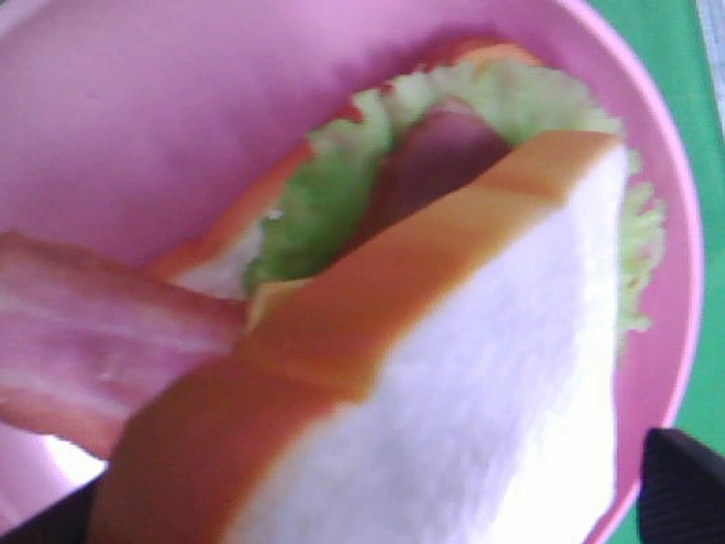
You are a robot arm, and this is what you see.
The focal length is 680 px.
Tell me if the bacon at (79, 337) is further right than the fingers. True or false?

false

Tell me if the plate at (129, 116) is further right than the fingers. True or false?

false

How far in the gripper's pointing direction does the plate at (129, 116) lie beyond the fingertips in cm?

4.8 centimeters

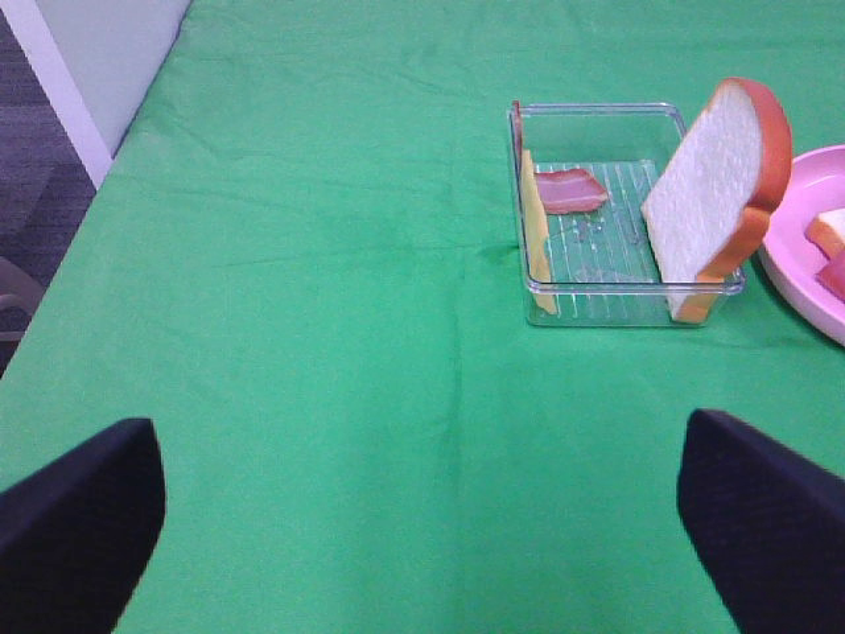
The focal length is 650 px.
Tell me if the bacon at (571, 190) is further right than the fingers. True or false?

true

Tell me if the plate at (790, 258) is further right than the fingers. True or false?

true

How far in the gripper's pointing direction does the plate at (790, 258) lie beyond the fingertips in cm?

33.4 centimeters

